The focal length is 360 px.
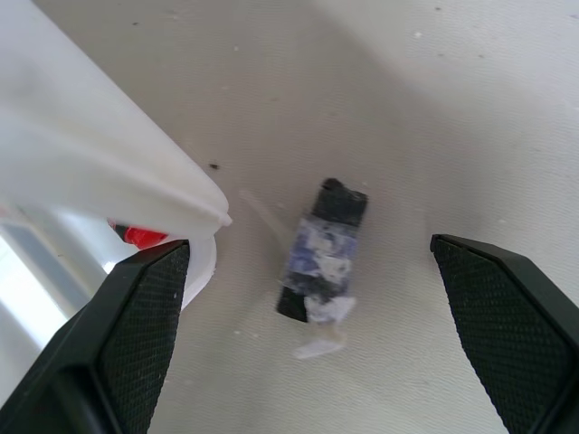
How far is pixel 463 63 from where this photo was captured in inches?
4.11

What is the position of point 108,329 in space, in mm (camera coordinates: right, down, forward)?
(-29, 19, 59)

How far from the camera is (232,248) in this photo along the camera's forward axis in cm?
10.9

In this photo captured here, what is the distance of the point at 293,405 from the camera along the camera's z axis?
0.11 m

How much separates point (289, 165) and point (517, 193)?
0.215ft

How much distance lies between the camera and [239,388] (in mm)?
108

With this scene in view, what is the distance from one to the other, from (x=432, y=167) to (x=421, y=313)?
0.04 m

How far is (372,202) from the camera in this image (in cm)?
10.5

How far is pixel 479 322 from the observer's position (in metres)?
0.08

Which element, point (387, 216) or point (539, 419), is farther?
point (387, 216)

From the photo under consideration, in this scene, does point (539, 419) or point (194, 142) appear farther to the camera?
point (194, 142)

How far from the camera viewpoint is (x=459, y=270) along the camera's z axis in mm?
86

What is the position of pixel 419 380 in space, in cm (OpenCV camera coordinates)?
(3.8, 4.6, 10.0)

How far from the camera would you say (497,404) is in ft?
0.24

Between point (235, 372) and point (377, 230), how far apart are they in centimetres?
6.1

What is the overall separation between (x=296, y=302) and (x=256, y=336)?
23mm

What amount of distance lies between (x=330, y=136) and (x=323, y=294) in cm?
4.7

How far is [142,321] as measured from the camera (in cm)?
6.9

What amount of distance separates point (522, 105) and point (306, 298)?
0.272ft

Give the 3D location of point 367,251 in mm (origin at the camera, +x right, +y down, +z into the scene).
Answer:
(24, 10, 105)

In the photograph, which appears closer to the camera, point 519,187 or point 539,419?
point 539,419
